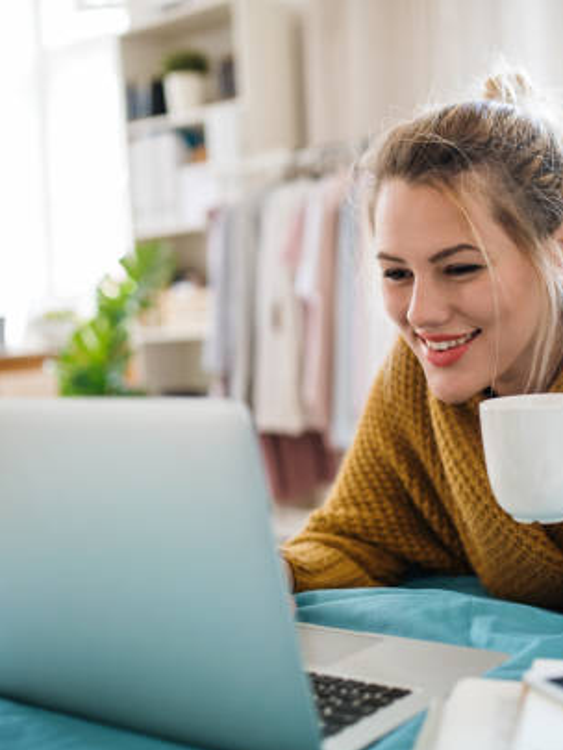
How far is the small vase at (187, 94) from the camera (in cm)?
362.1
